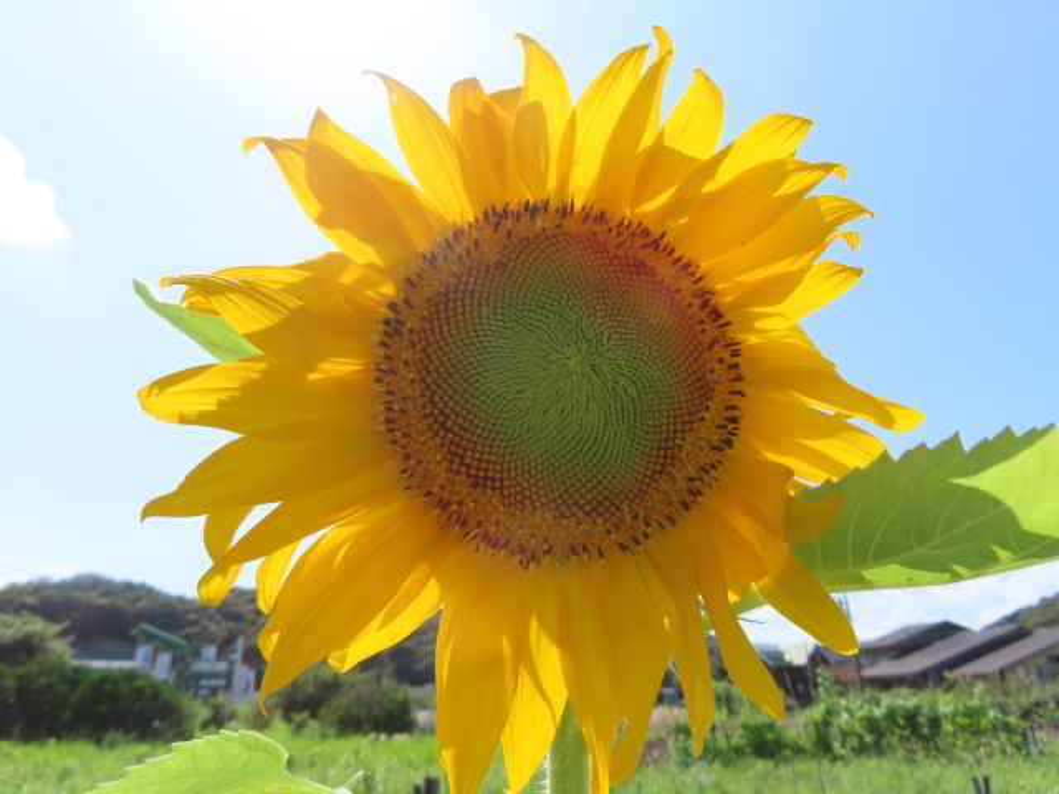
Operator: What's the depth of the green center of flower at [558, 382] in this frame?
Robot: 0.332m
Operator: is the yellow petal at [272, 467] over 0.04m wide
Write 1 for yes and 0 for no.
Robot: 0
Operator: What is the true 3D distance from the yellow petal at [272, 467] to the green leaf at [199, 326]?
Robot: 0.057m
Operator: Before I do anything, I need to know how wide the green center of flower at [558, 382] is.
Robot: 0.124m
Operator: What would the yellow petal at [272, 467] measure tip to tip?
Robot: 0.082m
